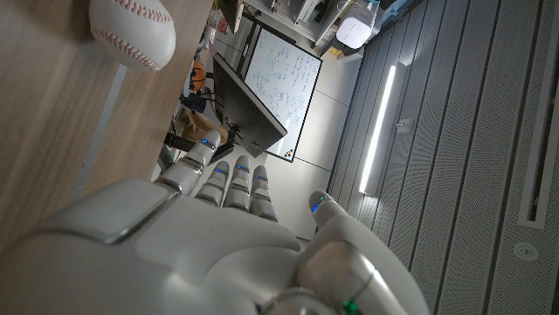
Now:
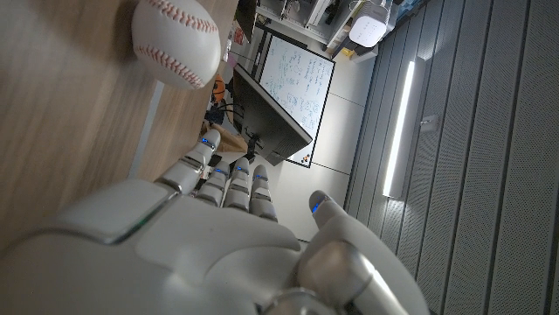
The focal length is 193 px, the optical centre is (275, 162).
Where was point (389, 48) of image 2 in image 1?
[375, 51]
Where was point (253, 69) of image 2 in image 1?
[241, 60]
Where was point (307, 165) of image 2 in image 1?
[290, 160]
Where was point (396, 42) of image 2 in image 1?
[381, 46]
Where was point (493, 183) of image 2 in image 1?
[453, 183]
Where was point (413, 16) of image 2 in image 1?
[398, 22]
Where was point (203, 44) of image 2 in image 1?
[155, 32]
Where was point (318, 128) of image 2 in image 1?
[302, 124]
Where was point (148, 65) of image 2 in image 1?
[104, 46]
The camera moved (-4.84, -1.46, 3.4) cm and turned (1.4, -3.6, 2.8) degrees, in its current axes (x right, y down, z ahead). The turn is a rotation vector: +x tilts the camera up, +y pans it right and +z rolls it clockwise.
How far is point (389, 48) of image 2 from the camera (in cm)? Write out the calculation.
Same point in image 1: (375, 51)
Lens distortion: small, but non-square pixels can throw off triangulation
Depth by eye ~ 239.9 cm
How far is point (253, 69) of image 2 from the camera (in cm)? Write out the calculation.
Same point in image 1: (241, 60)
Lens distortion: small, but non-square pixels can throw off triangulation
Depth by eye ~ 204.2 cm
